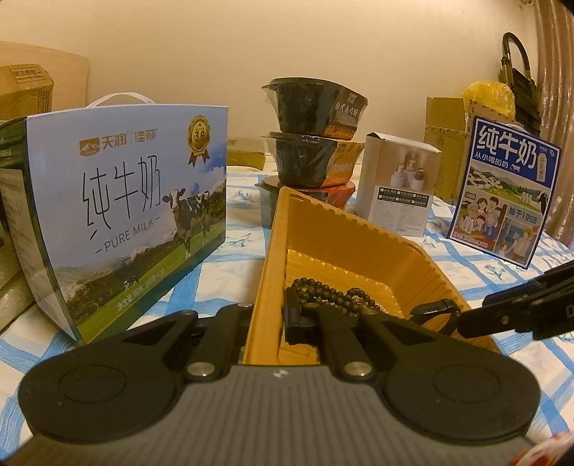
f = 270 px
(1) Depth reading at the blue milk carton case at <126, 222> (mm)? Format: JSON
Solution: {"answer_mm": 201}
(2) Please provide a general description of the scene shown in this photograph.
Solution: The photograph shows a tabletop covered with a blue and white patterned cloth, on which several packages and containers are arranged against a plain beige wall. A yellowish-orange open container holding dark beaded items stands in the foreground, with black gripper parts visible around it. Printed cartons and stacked dark bowls with orange lower portions are placed behind it.
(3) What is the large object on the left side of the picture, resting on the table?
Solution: It is a blue and white printed carton with a picture of a cow on it.
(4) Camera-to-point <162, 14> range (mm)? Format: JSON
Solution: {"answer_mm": 859}
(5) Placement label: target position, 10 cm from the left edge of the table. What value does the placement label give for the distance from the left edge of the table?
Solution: 10 cm.
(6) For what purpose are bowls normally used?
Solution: Holding or serving food.
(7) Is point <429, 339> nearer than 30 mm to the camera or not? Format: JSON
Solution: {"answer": false}
